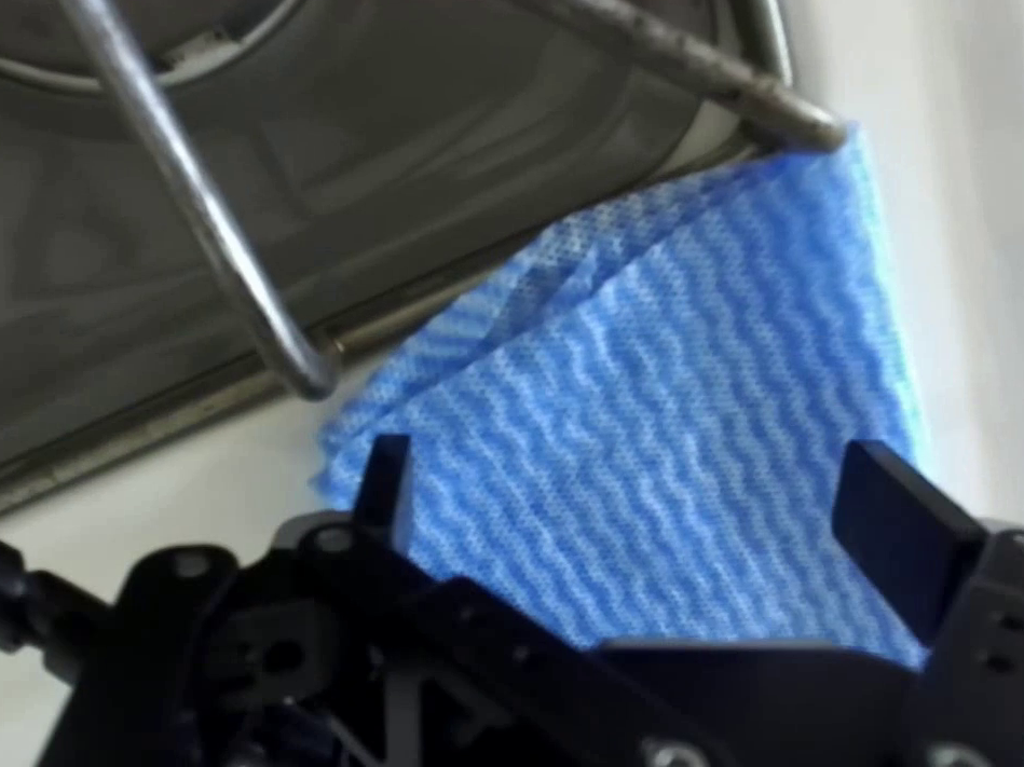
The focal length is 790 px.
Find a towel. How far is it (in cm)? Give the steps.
Location: (635, 396)
Edges: (356, 398), (914, 398)
Apparent size = 914 - 356 = 558 px
Real size ~ 12.0 cm
Distance = focal length * real size / apparent size = 790 * 12.0 / 558 = 17.0 cm
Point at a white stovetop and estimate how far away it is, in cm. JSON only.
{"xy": [927, 62], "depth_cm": 15.7}
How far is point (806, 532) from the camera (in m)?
0.187
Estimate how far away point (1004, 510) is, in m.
0.201
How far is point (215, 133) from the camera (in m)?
0.148
